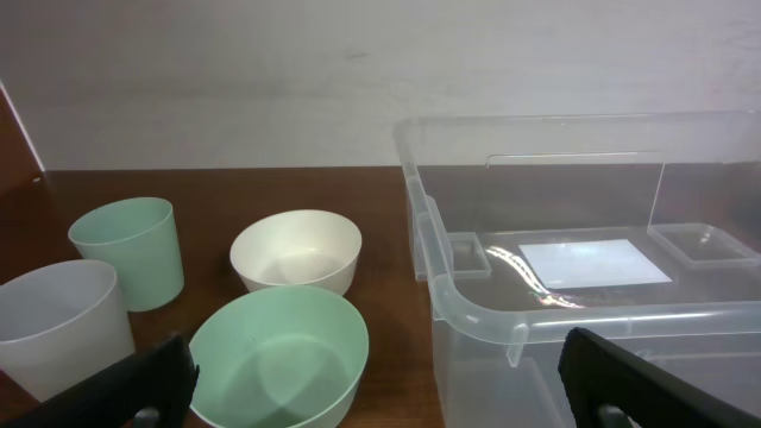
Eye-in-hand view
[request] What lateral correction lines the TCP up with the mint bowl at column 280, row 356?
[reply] I need to move sideways to line up with the mint bowl at column 280, row 356, and the move is 7.9 centimetres left.
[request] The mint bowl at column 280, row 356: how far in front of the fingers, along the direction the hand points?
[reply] Along the tool axis, the mint bowl at column 280, row 356 sits beyond the tool tip by 14.9 centimetres.
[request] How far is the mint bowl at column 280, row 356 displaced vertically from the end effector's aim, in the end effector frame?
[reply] From the hand camera's perspective, the mint bowl at column 280, row 356 is offset from the gripper centerline by 15.8 centimetres down.
